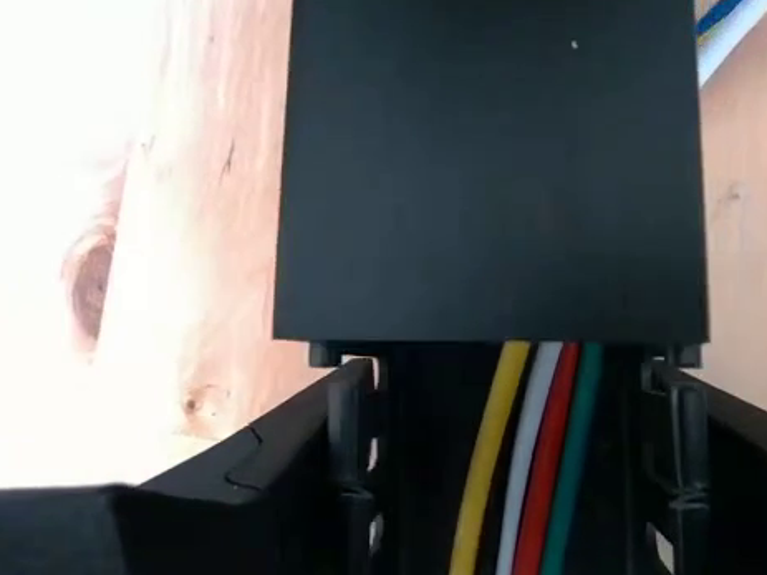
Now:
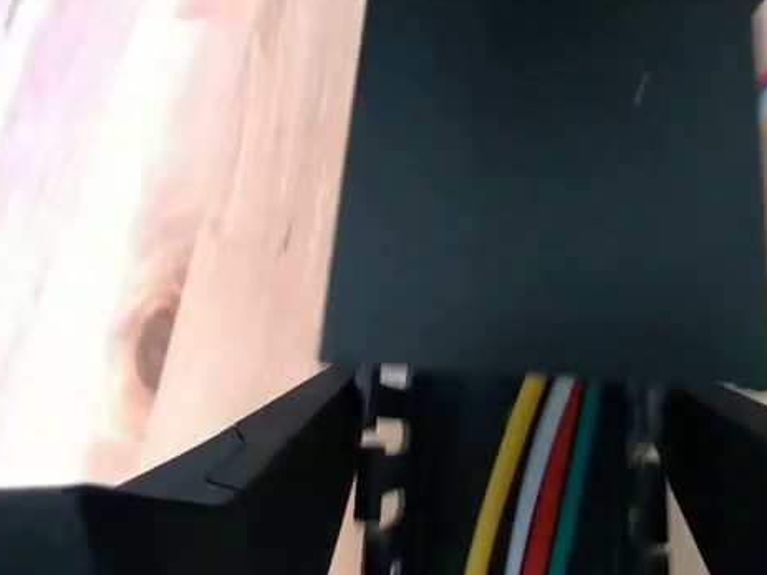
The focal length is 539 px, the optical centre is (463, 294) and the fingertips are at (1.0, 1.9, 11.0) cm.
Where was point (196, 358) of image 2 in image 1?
[138, 297]
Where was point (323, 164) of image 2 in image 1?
[266, 71]
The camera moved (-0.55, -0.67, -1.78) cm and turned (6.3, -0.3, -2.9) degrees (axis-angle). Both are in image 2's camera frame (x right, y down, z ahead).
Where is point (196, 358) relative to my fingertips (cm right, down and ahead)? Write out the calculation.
Same point in image 1: (138, 297)
Lens distortion: small
Corrected for the turn = (138, 297) rotated by (-6.3, 0.3, 2.9) degrees = (139, 340)
Shift in x = 139 - 196 = -57 px
Pixels from centre = 139 - 463 = -324 px
Depth = (focal length × move right - pixels from centre × move ahead) / shift = (539 × (-0.55) - (-324) × (-1.78)) / (-57) = (-296.45 - 576.72) / (-57) = -873.17 / (-57) = 15.3 cm
Right of the camera = (x - centre x) × depth / focal length = (196 - 463) × 15.3 / 539 = -7.6 cm
Down from the camera = (y - centre y) × depth / focal length = (358 - 294) × 15.3 / 539 = 1.8 cm
From the fingertips = (right, down, depth) - fingertips = (-7.6, 1.8, 15.3) - (1.0, 1.9, 11.0) = (-8.6, -0.1, 4.3) cm
If I closed now, would that point be between the fingertips? no
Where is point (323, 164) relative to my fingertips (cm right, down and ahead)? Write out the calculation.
Same point in image 1: (266, 71)
Lens distortion: small
Corrected for the turn = (266, 71) rotated by (-6.3, 0.3, 2.9) degrees = (286, 129)
Shift in x = 286 - 323 = -37 px
Pixels from centre = 286 - 463 = -177 px
Depth = (focal length × move right - pixels from centre × move ahead) / shift = (539 × (-0.55) - (-177) × (-1.78)) / (-37) = (-296.45 - 315.06) / (-37) = -611.51 / (-37) = 16.5 cm
Right of the camera = (x - centre x) × depth / focal length = (323 - 463) × 16.5 / 539 = -4.3 cm
Down from the camera = (y - centre y) × depth / focal length = (164 - 294) × 16.5 / 539 = -4.0 cm
From the fingertips = (right, down, depth) - fingertips = (-4.3, -4.0, 16.5) - (1.0, 1.9, 11.0) = (-5.3, -5.9, 5.5) cm
If I closed now, would that point be between the fingertips? no
